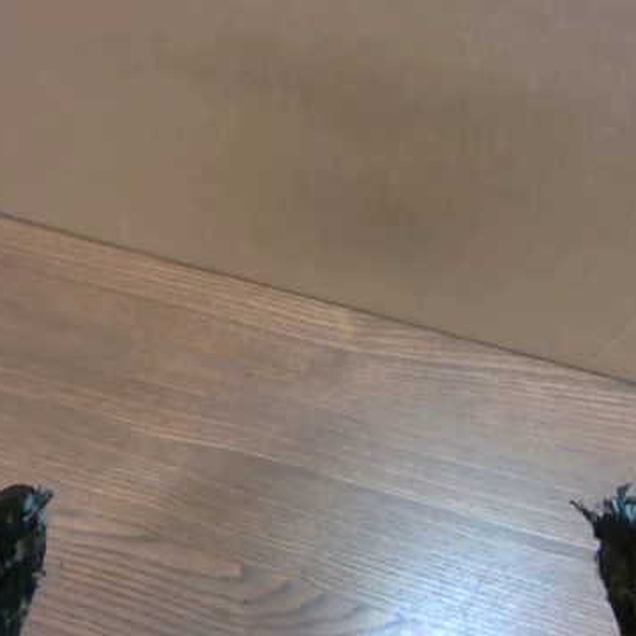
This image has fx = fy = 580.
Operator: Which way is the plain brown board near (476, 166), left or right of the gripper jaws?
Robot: Right.
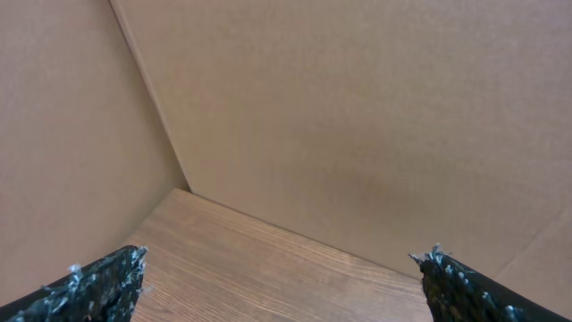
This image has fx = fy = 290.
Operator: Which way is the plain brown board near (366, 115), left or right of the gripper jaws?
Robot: Right.
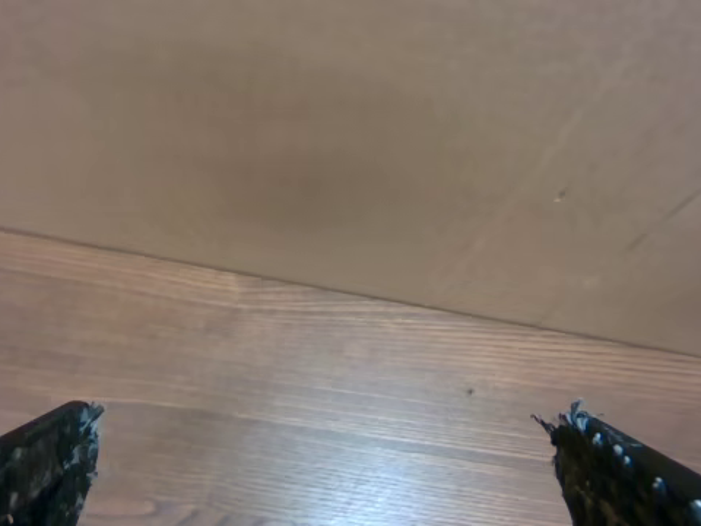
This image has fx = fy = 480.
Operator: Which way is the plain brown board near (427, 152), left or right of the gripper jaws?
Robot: Right.
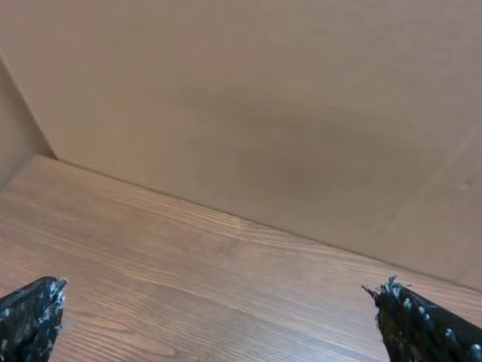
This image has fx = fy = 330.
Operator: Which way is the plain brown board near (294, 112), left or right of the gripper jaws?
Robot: Right.
